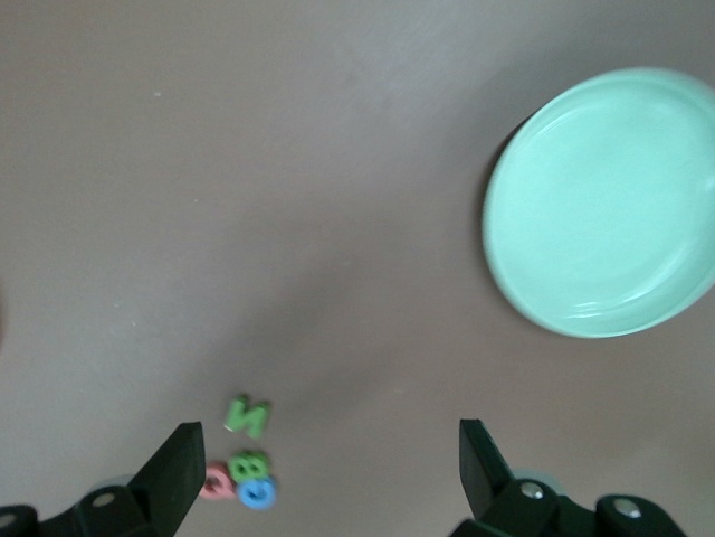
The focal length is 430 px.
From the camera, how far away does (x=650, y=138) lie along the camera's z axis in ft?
1.089

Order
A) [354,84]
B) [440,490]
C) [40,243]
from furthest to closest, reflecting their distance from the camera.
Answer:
1. [440,490]
2. [40,243]
3. [354,84]

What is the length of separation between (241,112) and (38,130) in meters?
0.154

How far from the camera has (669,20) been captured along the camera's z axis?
31.6 cm

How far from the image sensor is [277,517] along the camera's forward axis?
0.415 metres

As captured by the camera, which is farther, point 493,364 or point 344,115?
point 493,364

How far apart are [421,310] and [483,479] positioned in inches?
9.89

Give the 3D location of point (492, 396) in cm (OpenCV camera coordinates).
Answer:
(11.9, 11.4, 38.8)

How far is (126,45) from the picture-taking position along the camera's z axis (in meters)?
0.310

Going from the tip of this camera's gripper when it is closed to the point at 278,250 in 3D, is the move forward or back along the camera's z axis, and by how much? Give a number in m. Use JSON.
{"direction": "forward", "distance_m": 0.187}

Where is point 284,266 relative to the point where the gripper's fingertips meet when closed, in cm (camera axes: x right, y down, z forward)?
(-5.1, -6.3, 19.0)

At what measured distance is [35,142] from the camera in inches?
12.79

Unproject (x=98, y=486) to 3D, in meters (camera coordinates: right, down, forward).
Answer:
(-0.245, 0.202, 0.401)

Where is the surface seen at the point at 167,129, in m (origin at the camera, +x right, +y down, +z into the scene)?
(-0.146, -0.107, 0.325)

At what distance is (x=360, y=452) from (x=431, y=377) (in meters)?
0.099

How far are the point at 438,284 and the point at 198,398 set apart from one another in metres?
0.233

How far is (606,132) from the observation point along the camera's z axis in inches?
13.04

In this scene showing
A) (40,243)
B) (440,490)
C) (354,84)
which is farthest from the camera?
(440,490)

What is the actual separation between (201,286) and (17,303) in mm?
155

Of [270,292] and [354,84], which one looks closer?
[354,84]

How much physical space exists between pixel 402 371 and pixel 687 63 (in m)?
0.328

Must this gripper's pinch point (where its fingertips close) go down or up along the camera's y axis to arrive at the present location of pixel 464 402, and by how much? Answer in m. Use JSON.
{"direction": "down", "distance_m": 0.059}

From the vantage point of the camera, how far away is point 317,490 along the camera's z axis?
40.8cm

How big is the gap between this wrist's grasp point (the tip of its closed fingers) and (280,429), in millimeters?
250

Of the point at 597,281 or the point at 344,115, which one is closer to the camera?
the point at 344,115

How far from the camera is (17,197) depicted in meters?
0.335

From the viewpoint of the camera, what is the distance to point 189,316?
362mm
